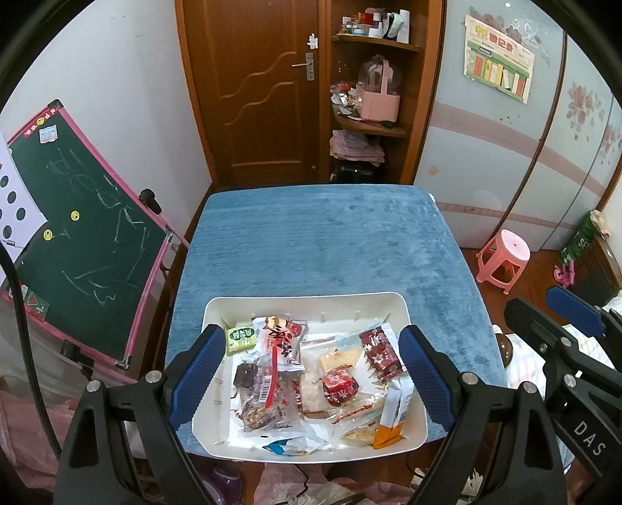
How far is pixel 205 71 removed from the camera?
1.053 meters

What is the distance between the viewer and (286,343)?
34.2 centimetres

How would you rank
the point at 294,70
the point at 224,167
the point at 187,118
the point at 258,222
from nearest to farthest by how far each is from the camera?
the point at 258,222 → the point at 294,70 → the point at 187,118 → the point at 224,167

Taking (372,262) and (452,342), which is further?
(372,262)

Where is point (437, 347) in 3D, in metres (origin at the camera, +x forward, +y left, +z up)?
(0.382, -0.242, -0.158)

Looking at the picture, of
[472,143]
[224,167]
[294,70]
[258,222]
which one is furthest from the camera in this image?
[224,167]

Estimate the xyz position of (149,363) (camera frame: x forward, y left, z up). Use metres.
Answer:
(0.942, 0.810, -0.511)

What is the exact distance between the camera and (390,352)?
317 mm

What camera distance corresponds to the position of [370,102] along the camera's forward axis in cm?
86.6

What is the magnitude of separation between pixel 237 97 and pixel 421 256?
58.41 inches

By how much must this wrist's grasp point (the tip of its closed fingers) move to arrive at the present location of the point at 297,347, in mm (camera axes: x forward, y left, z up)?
(212, 16, -90)

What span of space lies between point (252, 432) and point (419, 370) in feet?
1.127

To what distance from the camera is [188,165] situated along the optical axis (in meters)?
1.362

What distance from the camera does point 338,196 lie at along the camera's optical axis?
64.1 centimetres

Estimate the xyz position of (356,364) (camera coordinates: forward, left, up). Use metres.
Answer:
(0.315, -0.068, -0.145)

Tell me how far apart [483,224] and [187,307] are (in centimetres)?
159.5

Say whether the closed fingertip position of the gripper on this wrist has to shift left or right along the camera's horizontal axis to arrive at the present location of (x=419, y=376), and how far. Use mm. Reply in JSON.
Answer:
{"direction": "right", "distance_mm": 48}

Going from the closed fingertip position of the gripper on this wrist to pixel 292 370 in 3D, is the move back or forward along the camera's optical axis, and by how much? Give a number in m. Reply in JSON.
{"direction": "forward", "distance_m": 0.187}

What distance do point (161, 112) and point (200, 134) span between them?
1.601ft

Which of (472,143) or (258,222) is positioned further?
(472,143)

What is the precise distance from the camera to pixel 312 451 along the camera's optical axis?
27.9 centimetres

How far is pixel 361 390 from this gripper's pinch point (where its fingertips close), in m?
0.228

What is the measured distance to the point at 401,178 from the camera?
1005 mm

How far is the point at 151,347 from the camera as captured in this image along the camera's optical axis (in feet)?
3.229

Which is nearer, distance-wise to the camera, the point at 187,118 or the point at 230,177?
the point at 187,118

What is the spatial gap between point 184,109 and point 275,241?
132.6 cm

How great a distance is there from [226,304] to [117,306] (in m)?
0.440
